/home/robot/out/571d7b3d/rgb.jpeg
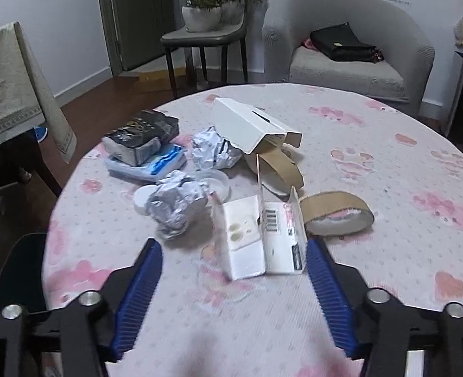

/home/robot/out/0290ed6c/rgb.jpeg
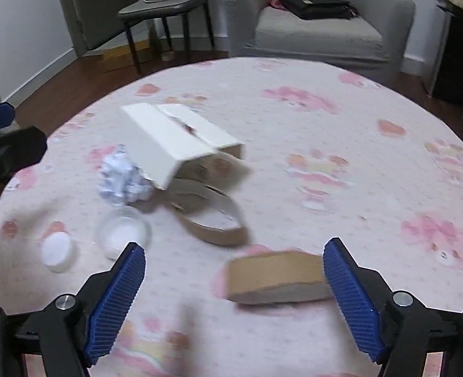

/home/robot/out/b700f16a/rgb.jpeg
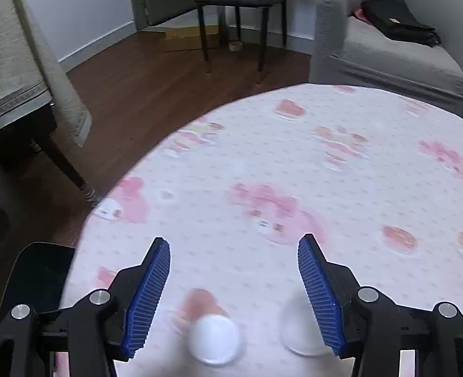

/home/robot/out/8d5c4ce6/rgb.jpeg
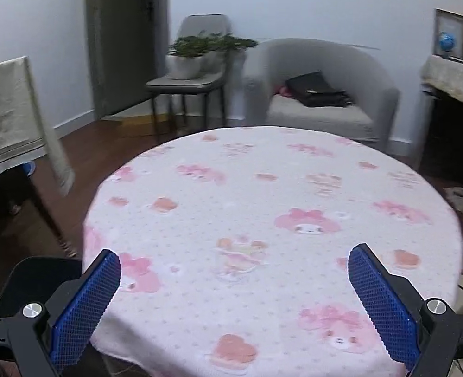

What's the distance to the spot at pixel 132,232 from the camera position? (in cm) 29.7
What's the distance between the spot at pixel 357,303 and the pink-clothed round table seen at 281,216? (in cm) 13.9
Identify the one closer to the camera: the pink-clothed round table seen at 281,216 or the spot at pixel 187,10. pink-clothed round table seen at 281,216
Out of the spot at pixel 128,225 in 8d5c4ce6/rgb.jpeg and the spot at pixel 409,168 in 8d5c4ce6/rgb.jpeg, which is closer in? spot at pixel 128,225 in 8d5c4ce6/rgb.jpeg
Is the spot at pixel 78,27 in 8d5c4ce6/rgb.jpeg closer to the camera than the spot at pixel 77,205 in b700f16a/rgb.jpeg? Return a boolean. False
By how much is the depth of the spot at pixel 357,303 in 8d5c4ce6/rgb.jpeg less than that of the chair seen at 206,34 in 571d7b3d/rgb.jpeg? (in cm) 108.6
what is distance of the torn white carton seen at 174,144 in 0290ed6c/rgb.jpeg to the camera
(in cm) 17.9
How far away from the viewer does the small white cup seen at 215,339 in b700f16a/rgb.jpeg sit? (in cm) 14.3
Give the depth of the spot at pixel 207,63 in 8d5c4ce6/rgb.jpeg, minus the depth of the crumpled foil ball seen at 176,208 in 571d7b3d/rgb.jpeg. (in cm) 140.6
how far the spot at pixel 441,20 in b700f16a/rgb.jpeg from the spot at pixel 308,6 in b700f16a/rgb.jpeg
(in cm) 74.8
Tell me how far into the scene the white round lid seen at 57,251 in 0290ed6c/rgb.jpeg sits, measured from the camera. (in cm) 17.8
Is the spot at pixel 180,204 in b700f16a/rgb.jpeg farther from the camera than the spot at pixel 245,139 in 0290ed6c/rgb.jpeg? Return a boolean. False
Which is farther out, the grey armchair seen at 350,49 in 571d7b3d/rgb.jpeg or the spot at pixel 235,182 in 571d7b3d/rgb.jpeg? grey armchair seen at 350,49 in 571d7b3d/rgb.jpeg
